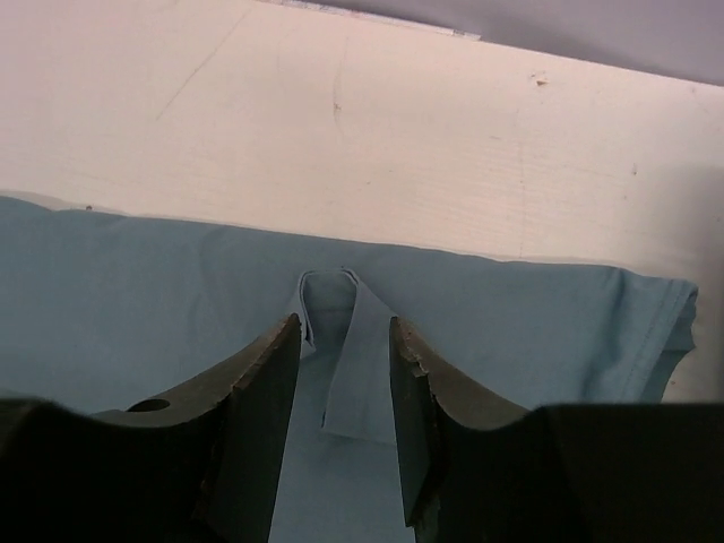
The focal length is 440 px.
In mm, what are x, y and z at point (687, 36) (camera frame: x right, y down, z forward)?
(194, -144, 261)

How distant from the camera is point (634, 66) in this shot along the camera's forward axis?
28.6cm

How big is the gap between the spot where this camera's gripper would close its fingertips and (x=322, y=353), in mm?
119

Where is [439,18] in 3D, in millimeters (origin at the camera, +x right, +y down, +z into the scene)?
(52, -174, 294)

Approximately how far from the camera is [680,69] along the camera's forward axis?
28.2 centimetres

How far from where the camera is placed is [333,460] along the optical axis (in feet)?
0.843

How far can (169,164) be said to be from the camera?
0.937ft

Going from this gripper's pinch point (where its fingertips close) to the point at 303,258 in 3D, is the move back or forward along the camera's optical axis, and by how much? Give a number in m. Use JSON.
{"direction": "forward", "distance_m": 0.124}

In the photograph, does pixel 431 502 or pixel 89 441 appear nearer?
pixel 89 441

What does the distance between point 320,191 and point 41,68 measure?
21.3 centimetres

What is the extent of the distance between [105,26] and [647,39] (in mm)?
354

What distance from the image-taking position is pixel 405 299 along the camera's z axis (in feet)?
0.880

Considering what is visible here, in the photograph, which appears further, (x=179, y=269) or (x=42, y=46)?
(x=42, y=46)

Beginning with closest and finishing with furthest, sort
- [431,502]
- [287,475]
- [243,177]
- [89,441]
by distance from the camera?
1. [89,441]
2. [431,502]
3. [287,475]
4. [243,177]

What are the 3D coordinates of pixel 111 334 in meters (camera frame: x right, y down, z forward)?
(-0.155, 0.035, 0.271)

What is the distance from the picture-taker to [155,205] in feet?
0.926

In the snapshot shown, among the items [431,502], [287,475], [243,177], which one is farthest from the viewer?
[243,177]

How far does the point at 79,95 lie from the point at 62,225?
90 millimetres

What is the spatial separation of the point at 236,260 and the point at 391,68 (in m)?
0.160

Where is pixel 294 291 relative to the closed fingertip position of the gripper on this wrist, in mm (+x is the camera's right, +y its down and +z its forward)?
(-35, -9, 121)

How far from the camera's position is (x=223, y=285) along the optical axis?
272 mm

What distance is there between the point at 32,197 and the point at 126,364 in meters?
0.129

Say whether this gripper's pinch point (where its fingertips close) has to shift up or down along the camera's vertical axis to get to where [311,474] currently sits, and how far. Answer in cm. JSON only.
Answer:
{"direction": "down", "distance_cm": 9.8}

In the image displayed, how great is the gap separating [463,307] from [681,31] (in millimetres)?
207

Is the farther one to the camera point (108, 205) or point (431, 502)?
point (108, 205)

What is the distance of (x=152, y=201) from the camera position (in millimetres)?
283

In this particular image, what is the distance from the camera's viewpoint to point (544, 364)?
260mm
